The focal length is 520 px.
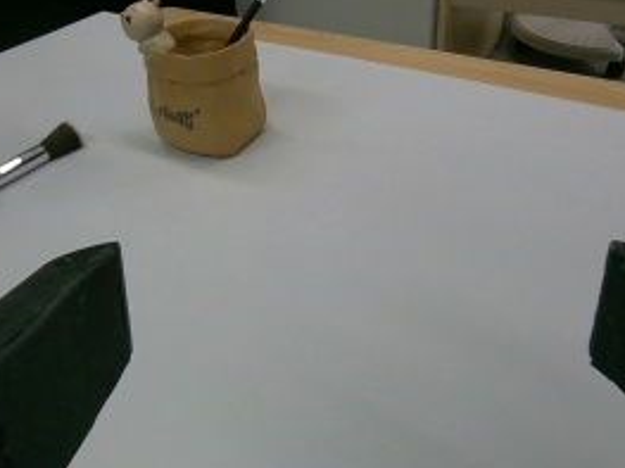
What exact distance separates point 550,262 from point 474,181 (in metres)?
0.079

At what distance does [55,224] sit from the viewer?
1.077 feet

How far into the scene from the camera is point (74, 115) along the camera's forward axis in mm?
447

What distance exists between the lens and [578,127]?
36.9cm

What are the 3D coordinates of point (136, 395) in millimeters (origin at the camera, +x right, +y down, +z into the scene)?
(-78, 72, 229)

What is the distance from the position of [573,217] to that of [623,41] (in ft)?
6.741

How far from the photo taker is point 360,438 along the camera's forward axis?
0.676 feet

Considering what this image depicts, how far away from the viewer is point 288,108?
423 mm

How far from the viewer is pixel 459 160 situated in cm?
34.9

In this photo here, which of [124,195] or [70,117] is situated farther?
[70,117]

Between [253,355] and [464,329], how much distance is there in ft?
0.327

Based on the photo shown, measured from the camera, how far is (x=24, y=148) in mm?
407

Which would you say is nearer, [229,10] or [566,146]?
[566,146]

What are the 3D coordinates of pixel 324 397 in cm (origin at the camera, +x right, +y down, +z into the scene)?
(0.5, 7.0, 22.1)

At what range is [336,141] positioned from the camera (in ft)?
1.245

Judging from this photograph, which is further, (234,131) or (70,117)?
(70,117)

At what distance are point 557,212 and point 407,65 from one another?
0.877ft

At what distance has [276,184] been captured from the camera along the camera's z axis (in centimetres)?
34.3

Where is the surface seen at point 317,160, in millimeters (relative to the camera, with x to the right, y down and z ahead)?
(3, -52, 361)

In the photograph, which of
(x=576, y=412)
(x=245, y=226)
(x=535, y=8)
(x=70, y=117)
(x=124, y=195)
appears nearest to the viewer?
(x=576, y=412)

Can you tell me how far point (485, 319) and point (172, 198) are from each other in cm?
21.0

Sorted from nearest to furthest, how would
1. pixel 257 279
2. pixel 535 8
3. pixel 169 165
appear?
pixel 257 279
pixel 169 165
pixel 535 8

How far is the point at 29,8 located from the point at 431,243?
1318mm
